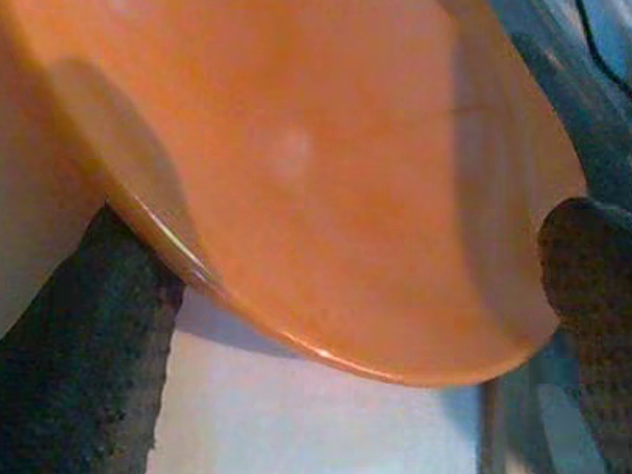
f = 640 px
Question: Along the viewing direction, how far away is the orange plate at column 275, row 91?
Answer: 14.2 centimetres

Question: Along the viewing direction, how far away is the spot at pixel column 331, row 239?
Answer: 13.1 centimetres

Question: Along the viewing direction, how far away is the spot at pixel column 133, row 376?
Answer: 7.1 centimetres

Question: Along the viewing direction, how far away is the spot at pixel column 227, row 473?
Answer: 10.4 centimetres

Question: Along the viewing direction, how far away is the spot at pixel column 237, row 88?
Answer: 13.3 centimetres

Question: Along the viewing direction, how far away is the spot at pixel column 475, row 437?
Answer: 16.8 centimetres

